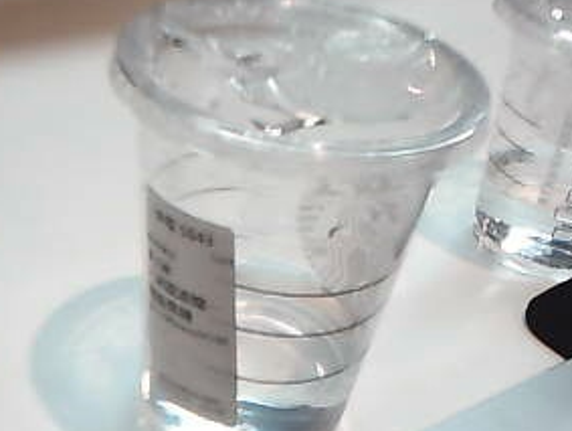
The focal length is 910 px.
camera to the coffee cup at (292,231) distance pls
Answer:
21.7cm.
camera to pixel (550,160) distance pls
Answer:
37.9cm.
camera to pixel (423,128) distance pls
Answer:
21.7cm.
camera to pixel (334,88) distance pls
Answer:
22.4cm.
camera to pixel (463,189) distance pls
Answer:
46.1cm.
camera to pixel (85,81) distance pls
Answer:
50.1cm.
